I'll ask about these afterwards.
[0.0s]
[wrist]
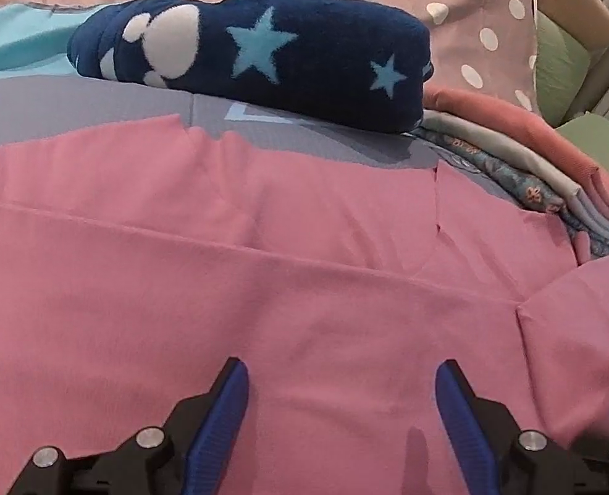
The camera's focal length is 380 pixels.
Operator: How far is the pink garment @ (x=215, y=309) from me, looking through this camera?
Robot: Approx. 13.0cm
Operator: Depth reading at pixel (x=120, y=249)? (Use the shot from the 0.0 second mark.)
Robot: Approx. 13.2cm
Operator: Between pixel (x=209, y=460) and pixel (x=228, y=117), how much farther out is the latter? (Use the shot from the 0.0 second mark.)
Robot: Approx. 15.6cm
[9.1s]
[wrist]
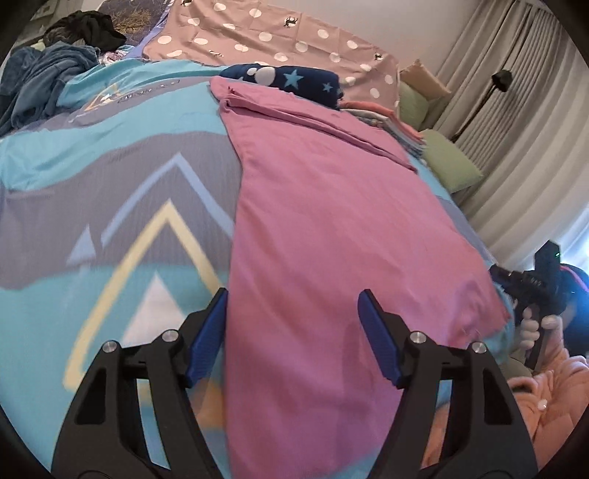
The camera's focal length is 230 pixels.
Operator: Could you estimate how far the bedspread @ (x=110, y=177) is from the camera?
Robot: Approx. 15.2cm
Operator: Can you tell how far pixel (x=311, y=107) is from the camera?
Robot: Approx. 42.1cm
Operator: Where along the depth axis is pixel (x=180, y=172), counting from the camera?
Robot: Approx. 16.5cm
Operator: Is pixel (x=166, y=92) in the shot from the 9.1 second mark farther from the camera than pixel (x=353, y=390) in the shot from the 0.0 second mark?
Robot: Yep
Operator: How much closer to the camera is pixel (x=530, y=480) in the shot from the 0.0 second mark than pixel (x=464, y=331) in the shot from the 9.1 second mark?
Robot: 10.5cm
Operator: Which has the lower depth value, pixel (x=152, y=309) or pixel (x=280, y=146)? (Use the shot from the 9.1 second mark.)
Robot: Pixel (x=152, y=309)
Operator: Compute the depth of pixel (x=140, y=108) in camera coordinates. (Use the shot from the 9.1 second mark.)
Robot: Approx. 29.7cm
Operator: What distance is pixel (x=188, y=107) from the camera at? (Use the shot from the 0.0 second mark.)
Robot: Approx. 22.9cm
